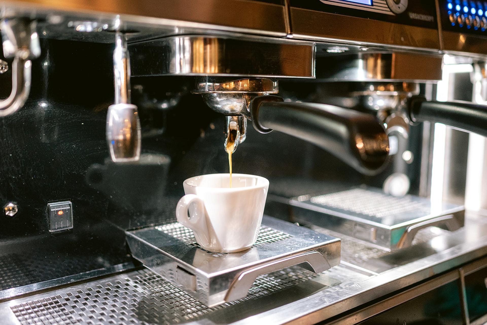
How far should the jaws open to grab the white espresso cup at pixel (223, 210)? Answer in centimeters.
Approx. 7.8 centimeters
